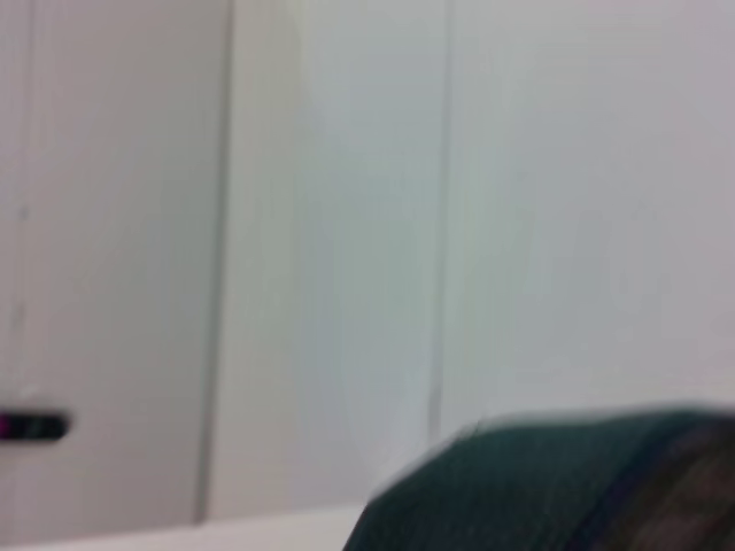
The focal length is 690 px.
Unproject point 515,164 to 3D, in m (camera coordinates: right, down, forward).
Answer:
(0.131, -0.106, 0.650)

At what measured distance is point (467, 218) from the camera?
705 millimetres

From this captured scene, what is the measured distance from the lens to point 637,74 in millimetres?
540

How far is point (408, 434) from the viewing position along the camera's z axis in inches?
30.66

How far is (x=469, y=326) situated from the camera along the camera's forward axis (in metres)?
0.699

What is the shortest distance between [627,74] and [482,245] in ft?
0.681

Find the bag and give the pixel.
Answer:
(541, 482)

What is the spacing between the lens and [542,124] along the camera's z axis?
24.50 inches

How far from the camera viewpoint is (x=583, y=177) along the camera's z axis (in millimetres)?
582

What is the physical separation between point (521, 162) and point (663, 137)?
0.475 feet

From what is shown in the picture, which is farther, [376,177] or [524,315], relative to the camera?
[376,177]

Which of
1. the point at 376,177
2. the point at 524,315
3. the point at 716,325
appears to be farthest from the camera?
the point at 376,177

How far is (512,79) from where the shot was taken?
2.147ft

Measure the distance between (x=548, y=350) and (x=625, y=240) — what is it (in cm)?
12.1

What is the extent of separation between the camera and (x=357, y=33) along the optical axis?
830 millimetres

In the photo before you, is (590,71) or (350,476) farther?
(350,476)

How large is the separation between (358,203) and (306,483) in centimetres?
34.8

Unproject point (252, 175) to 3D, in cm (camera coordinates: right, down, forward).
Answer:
(-16.1, -13.5, 91.0)
